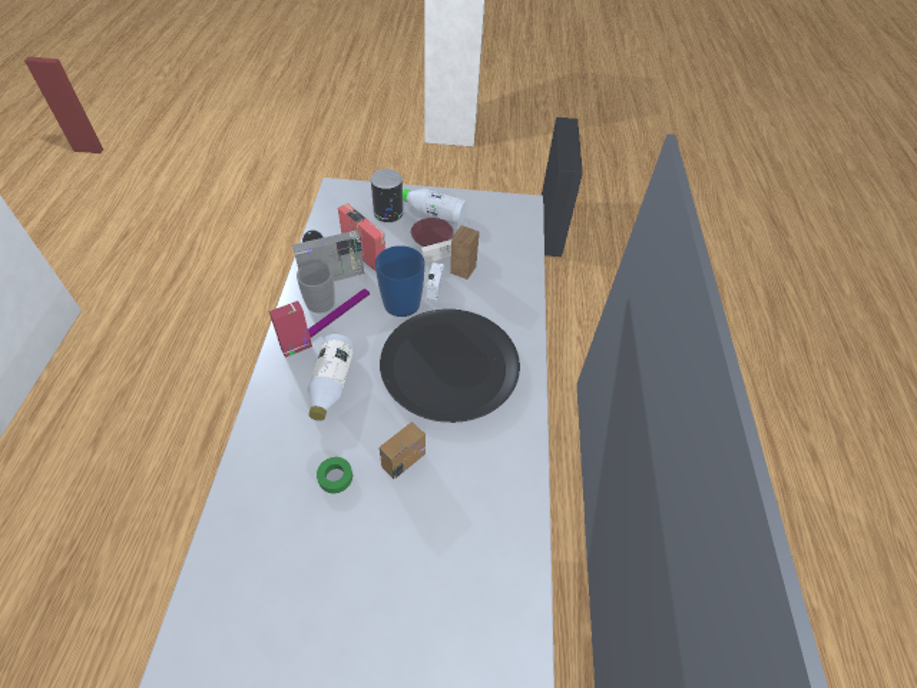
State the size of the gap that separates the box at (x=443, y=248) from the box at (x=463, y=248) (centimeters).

Approximately 1.9 cm

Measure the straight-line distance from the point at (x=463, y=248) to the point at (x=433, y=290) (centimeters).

Approximately 11.1 cm

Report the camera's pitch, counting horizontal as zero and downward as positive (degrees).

Approximately 52°

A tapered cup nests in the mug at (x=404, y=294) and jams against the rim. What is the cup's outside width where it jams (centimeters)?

Approximately 9.3 cm

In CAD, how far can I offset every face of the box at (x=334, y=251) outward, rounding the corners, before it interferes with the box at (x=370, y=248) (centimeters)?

Approximately 1.5 cm

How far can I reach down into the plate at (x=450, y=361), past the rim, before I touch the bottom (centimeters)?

Approximately 1.5 cm

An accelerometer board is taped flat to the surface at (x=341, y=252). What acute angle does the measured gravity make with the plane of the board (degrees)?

Approximately 0°

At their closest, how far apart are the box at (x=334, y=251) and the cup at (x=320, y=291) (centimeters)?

Approximately 1.4 cm

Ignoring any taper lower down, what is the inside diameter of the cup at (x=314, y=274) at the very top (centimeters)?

Approximately 6.4 cm

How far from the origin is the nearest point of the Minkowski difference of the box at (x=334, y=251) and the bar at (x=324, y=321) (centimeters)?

Approximately 4.9 cm

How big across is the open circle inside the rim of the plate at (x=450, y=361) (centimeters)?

Approximately 27.5 cm

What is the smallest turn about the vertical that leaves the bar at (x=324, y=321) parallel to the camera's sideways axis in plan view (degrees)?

Approximately 49°

